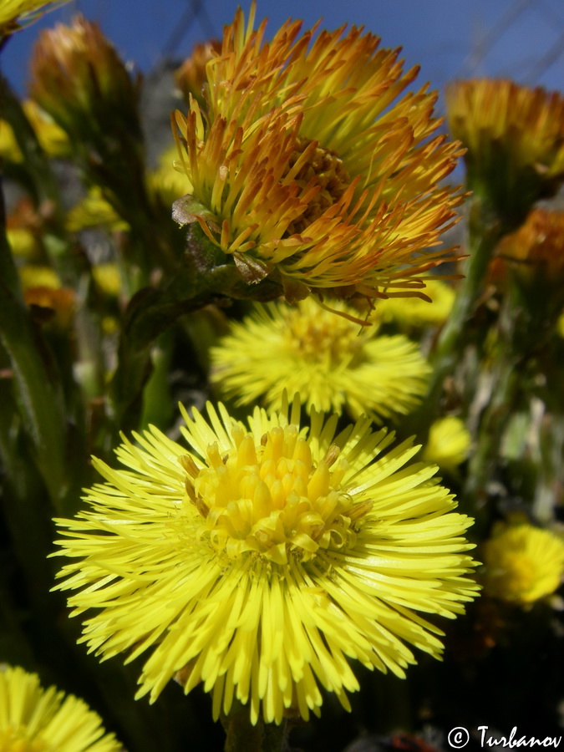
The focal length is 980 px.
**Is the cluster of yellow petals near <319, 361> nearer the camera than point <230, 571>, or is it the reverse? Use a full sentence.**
Of the cluster of yellow petals near <319, 361> and point <230, 571>, the lower depth value goes to point <230, 571>.

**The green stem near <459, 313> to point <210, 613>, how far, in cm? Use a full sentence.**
Between the green stem near <459, 313> and point <210, 613>, the distance is 5 cm.

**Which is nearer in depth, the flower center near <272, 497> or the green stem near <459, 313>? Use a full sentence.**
Between the flower center near <272, 497> and the green stem near <459, 313>, the one closer to the camera is the flower center.

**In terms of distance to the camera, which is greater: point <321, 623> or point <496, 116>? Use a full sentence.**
Measured from the camera, the farther of point <321, 623> and point <496, 116> is point <496, 116>.

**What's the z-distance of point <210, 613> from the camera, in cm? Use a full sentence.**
The z-distance from the camera to point <210, 613> is 7 cm.

